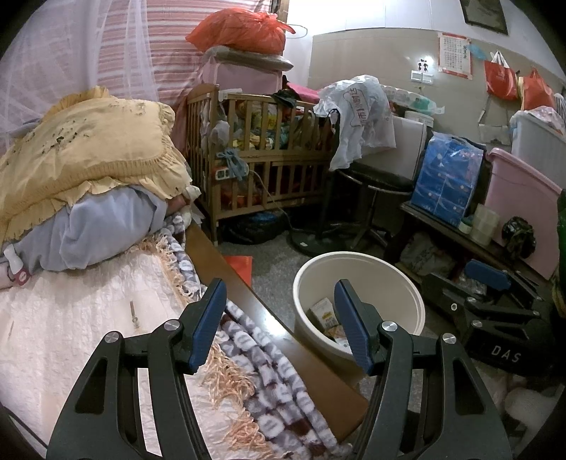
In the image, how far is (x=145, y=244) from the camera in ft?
1.318

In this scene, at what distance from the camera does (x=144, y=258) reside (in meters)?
0.367

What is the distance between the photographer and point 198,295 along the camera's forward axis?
1.049 ft

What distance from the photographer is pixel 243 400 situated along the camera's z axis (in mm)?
189

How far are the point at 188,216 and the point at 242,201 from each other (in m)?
0.646

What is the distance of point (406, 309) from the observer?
389 millimetres

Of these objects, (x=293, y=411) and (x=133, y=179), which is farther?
(x=133, y=179)

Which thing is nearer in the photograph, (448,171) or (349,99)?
(448,171)

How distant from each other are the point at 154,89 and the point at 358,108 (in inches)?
34.06

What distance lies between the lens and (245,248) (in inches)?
48.89

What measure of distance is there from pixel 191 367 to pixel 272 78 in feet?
4.814

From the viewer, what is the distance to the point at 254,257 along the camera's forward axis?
118.1cm

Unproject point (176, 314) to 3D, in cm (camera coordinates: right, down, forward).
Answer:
(-15.6, 12.5, 28.8)

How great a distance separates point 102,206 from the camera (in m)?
0.311

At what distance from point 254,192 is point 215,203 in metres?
0.231

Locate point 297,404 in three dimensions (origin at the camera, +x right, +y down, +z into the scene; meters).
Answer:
(0.020, 0.195, 0.188)

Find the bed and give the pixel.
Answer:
[78, 318]

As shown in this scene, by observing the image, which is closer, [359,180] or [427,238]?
[427,238]
